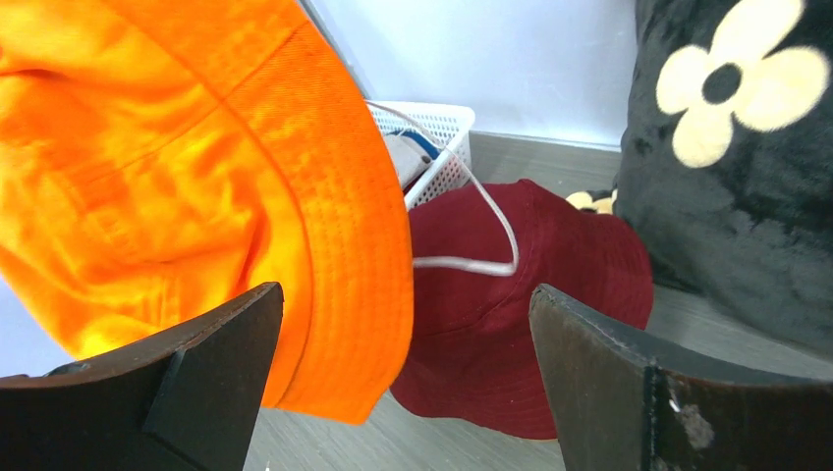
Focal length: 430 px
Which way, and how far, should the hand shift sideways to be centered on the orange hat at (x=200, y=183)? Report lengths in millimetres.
86 millimetres left
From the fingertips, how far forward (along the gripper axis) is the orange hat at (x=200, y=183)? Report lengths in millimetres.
~52 millimetres
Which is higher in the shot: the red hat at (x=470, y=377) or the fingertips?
the fingertips
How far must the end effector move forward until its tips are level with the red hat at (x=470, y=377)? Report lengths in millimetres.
~39 millimetres
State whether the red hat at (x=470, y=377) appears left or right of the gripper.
right
